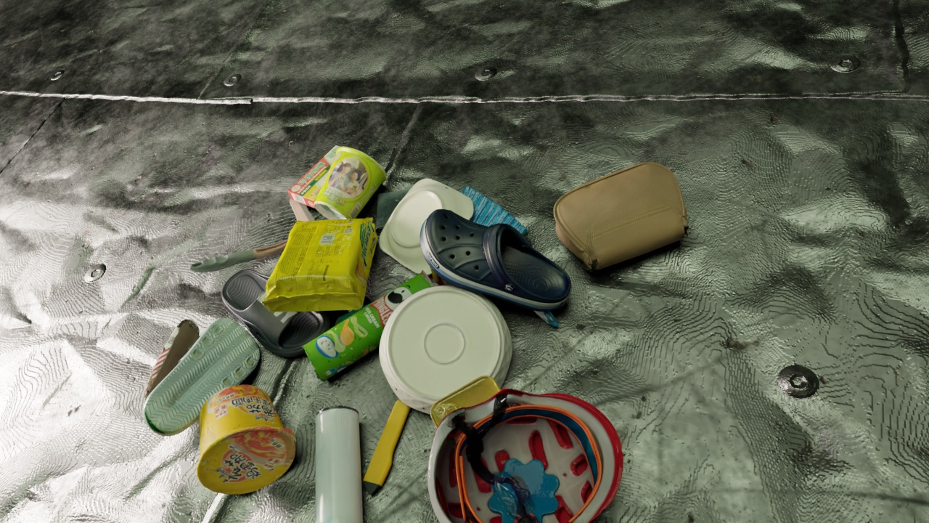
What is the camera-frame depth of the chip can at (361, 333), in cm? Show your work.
Opposite edges: (311, 363), (435, 284)
Physical size across the view ≈ 24.0 cm
Apparent size = √((435 − 311)² + (363 − 284)²) = 147 px
Focal length ≈ 670 px
Distance from the camera = focal length × physical size ÷ apparent size = 670 × 24.0 ÷ 147 = 109.4 cm
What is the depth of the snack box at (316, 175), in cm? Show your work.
Opposite edges: (335, 145), (307, 206)
Physical size across the view ≈ 13.8 cm
Apparent size = √((335 − 307)² + (206 − 145)²) = 67 px
Distance from the camera = focal length × physical size ÷ apparent size = 670 × 13.8 ÷ 67 = 138.0 cm
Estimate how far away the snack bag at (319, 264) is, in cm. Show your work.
Opposite edges: (265, 306), (372, 219)
Physical size across the view ≈ 23.7 cm
Apparent size = √((372 − 265)² + (306 − 219)²) = 138 px
Distance from the camera = focal length × physical size ÷ apparent size = 670 × 23.7 ÷ 138 = 115.1 cm
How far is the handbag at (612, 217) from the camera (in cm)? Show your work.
Opposite edges: (557, 235), (681, 192)
Physical size across the view ≈ 21.4 cm
Apparent size = √((681 − 557)² + (235 − 192)²) = 131 px
Distance from the camera = focal length × physical size ÷ apparent size = 670 × 21.4 ÷ 131 = 109.5 cm
